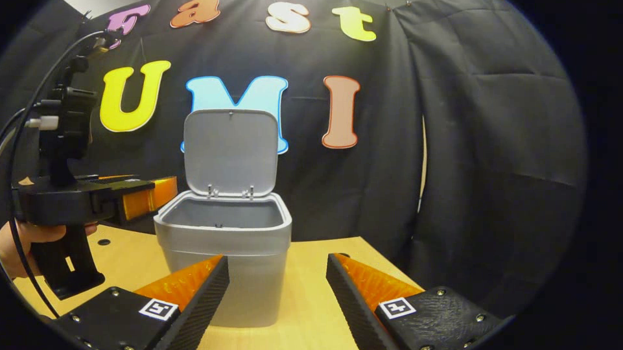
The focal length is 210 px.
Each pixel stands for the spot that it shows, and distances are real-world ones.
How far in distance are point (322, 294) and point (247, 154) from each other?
403 mm

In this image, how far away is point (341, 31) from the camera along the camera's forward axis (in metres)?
0.651

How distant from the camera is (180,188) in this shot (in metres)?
0.583

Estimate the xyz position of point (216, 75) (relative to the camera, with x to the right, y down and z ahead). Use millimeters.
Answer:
(-302, -376, 552)

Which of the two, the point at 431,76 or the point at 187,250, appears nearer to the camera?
the point at 187,250

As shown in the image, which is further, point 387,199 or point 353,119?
point 387,199

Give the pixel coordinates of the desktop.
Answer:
[308, 332]

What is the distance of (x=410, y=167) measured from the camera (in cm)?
78.0

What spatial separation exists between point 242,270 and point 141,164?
1.943ft

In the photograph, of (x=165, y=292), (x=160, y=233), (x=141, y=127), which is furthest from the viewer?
(x=141, y=127)

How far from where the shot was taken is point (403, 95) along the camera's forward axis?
731 millimetres

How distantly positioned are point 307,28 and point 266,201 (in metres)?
0.739

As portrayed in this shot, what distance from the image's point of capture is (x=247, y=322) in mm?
261

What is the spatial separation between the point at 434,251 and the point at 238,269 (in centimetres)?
75.4

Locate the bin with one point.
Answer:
(230,261)

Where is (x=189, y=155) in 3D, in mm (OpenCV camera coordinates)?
(-245, -44, 363)

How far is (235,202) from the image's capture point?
42.7 centimetres

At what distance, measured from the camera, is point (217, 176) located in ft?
1.319

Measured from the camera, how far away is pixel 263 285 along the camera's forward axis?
0.844 feet
